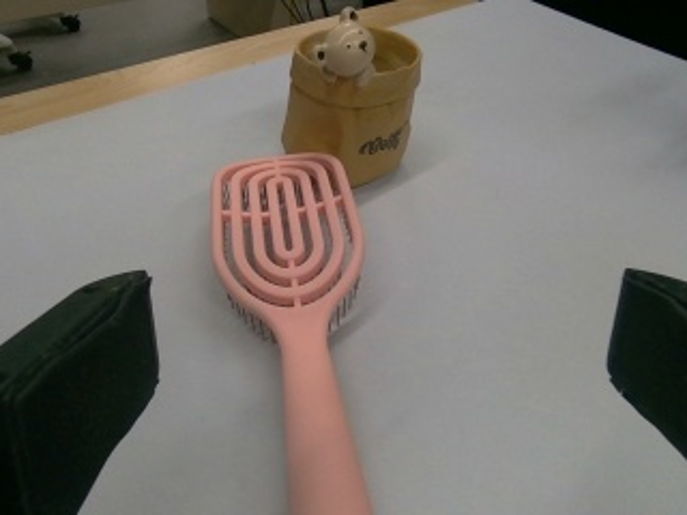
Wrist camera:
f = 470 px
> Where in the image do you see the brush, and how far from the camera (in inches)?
(288, 228), 9.4 inches
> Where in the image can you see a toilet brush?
Toilet brush not visible
